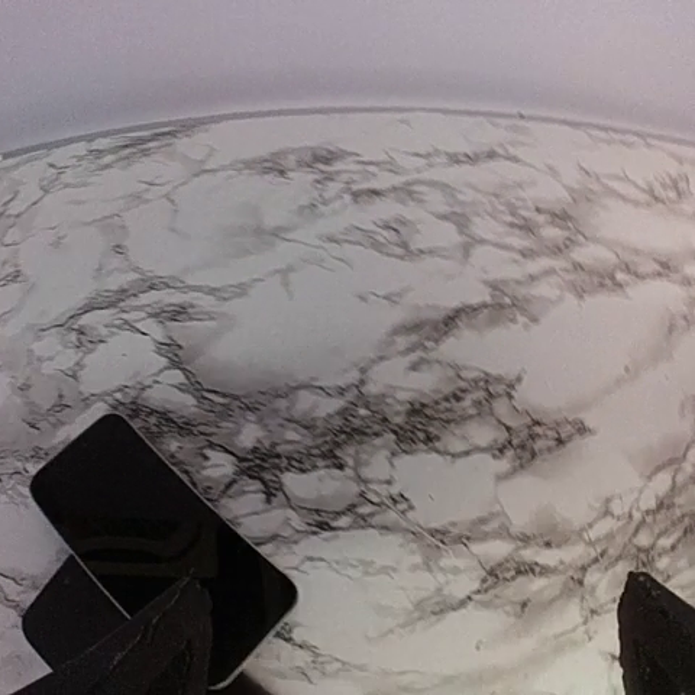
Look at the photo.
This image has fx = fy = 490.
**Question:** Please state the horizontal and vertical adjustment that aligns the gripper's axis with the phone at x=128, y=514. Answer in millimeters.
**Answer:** Go 141 millimeters left and 71 millimeters down.

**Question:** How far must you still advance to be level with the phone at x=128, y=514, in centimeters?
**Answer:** Something like 9.4 centimeters.

